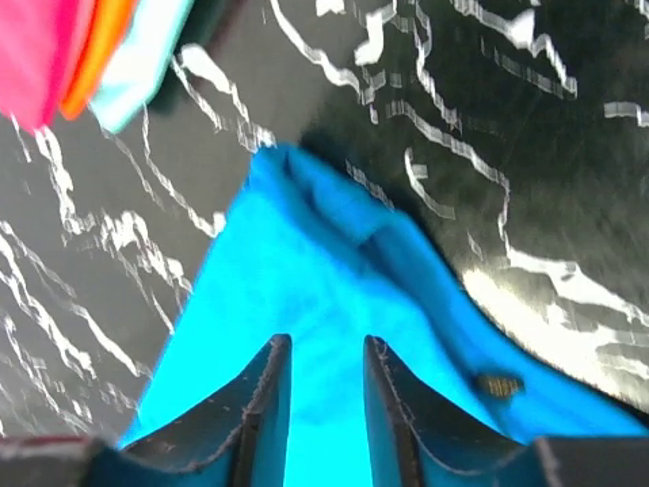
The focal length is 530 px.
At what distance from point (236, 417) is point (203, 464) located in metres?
0.027

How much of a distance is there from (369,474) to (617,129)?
19.2cm

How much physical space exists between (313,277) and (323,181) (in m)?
0.039

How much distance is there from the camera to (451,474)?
4.5cm

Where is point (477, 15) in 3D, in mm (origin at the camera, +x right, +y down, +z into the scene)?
(48, -72, 171)

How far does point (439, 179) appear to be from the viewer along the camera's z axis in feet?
0.640

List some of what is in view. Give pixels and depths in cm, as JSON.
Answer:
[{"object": "blue cloth", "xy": [301, 273], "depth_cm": 22.1}]

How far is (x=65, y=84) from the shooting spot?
0.704 ft

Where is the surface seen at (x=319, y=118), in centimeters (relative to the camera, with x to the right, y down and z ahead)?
(-0.2, -4.8, 21.1)

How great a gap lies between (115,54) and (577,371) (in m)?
0.222

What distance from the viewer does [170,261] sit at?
283 millimetres

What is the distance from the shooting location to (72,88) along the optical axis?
0.737 ft

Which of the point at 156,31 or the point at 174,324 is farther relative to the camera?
the point at 174,324

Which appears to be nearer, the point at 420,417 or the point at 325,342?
the point at 420,417

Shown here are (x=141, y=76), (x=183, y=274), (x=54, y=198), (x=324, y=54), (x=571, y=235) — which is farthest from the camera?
(x=54, y=198)

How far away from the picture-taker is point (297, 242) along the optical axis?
21.3cm

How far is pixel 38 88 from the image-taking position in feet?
0.686

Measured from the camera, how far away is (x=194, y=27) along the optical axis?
0.737 feet
